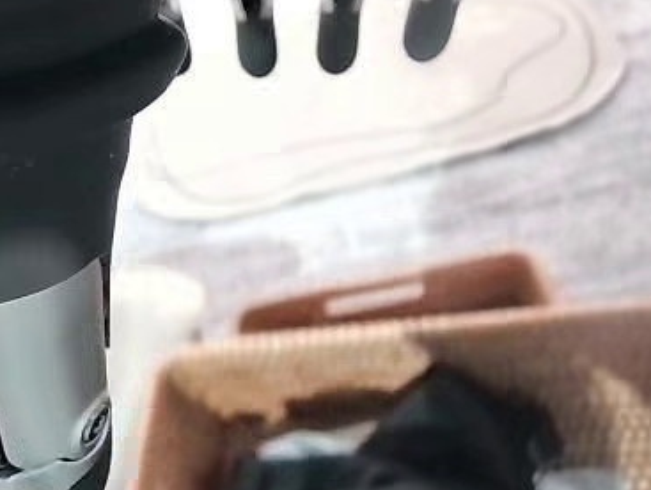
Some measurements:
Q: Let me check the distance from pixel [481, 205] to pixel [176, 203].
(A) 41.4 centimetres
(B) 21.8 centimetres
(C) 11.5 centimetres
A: A
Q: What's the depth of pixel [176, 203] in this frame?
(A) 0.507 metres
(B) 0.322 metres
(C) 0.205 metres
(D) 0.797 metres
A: D
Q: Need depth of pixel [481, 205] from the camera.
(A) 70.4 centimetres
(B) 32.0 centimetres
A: A
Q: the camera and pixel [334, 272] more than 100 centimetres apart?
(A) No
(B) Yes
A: A
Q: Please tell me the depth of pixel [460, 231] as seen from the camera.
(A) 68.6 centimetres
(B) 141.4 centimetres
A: A
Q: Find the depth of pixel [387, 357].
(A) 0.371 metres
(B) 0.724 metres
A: A
